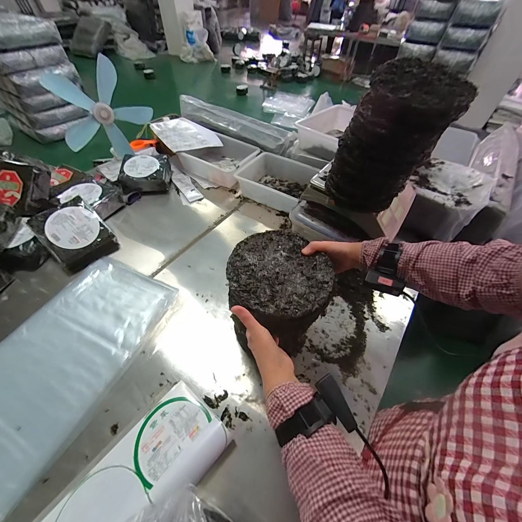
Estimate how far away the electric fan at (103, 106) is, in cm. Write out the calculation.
Edges: (96, 68), (132, 154)
Real size ≈ 41.4 cm
Size in pixels = sqrt((132 - 96)^2 + (154 - 68)^2) = 93 px
Focal length ≈ 240 px
Distance = focal length * real size / size in pixels = 240 * 41.4 / 93 = 106.8 cm
